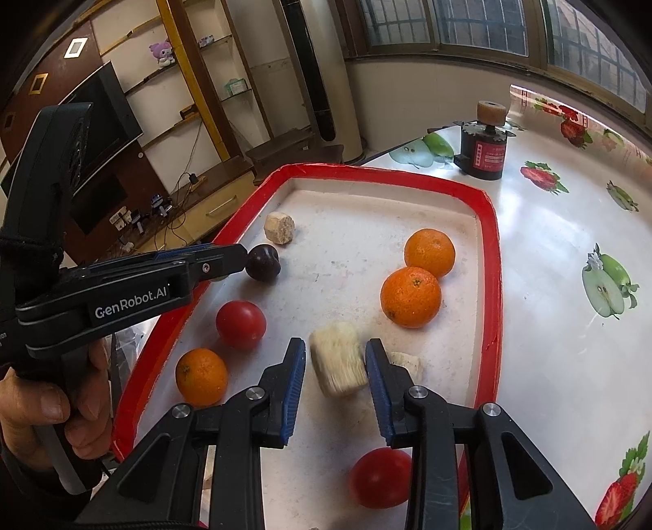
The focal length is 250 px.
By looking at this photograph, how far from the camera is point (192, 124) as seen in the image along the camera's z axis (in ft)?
4.474

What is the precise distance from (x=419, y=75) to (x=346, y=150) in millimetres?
868

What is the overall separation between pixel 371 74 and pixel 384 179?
181.4 centimetres

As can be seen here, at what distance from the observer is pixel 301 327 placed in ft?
0.529

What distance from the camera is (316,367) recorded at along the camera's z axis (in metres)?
0.119

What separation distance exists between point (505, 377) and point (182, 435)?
0.539 feet

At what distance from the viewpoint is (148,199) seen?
1472mm

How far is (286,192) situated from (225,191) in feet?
4.773

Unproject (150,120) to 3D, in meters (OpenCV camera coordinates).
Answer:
(-1.299, -1.139, 1.152)

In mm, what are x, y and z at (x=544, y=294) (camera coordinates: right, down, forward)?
(163, 10, 141)

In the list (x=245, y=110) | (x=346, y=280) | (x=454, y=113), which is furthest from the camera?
(x=245, y=110)

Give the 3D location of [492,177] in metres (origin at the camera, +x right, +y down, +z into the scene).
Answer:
(0.188, -0.121, 0.233)

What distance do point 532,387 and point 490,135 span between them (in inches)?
9.78

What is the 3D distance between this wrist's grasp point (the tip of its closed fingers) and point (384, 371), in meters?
0.039

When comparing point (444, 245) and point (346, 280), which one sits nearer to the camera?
point (444, 245)

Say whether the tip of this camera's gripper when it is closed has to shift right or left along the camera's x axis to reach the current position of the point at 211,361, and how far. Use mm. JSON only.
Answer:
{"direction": "left", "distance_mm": 73}

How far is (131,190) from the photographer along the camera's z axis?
4.399 ft

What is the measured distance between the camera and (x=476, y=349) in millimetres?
132

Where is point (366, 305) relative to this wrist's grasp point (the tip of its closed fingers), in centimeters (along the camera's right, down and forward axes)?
(2.1, -2.0, 3.5)

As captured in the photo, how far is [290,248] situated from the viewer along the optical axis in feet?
0.673

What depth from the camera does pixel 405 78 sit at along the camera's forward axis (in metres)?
1.179

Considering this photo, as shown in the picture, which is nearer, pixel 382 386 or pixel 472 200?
pixel 382 386

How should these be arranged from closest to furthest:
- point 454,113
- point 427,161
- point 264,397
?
point 264,397
point 427,161
point 454,113

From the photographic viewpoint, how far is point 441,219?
20.2 centimetres

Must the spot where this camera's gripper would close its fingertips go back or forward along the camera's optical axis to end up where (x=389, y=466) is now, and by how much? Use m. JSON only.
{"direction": "back", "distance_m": 0.045}

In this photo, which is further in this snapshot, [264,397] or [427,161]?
[427,161]

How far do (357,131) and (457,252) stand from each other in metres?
1.934
